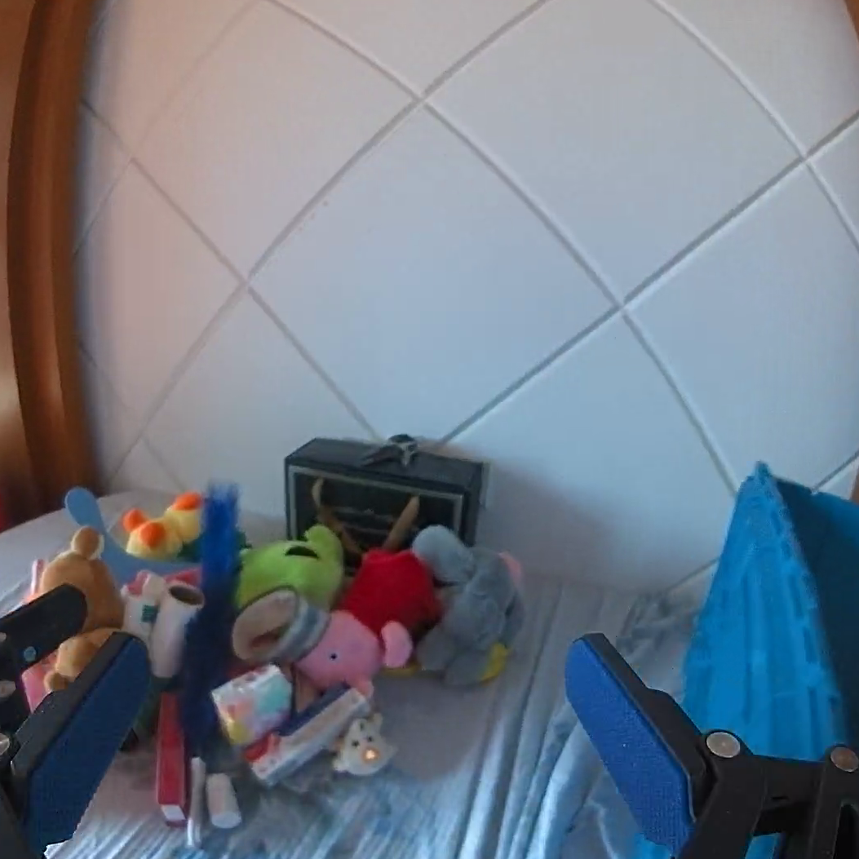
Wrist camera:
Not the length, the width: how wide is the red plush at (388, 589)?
10.5 centimeters

